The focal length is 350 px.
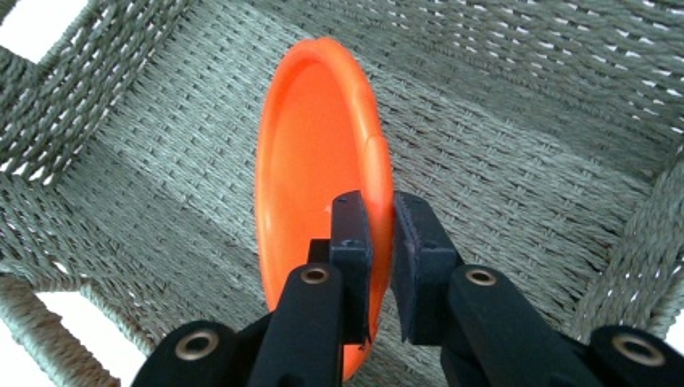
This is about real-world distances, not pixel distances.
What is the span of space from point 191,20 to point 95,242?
20.3 cm

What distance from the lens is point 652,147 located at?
8.11 inches

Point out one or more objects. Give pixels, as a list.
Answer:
- orange plate [318, 170]

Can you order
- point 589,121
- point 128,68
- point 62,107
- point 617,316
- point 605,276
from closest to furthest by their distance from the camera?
point 617,316
point 605,276
point 589,121
point 62,107
point 128,68

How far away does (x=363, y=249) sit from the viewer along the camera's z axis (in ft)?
0.248

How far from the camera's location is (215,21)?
304 mm

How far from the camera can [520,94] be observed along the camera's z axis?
231 mm

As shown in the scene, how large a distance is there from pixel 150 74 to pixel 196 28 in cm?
5.7

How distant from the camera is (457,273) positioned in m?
0.070

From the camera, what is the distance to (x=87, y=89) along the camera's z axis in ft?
0.903

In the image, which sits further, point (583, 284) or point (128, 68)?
point (128, 68)

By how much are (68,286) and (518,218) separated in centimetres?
25.6

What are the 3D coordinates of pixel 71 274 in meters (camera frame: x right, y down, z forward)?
(-0.150, 0.045, 0.193)

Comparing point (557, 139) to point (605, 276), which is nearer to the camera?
point (605, 276)

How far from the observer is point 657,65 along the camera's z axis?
168 millimetres

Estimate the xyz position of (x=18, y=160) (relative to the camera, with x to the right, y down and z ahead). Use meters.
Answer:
(-0.243, -0.025, 0.262)

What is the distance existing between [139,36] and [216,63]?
0.065 meters

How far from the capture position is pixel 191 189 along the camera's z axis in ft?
0.886
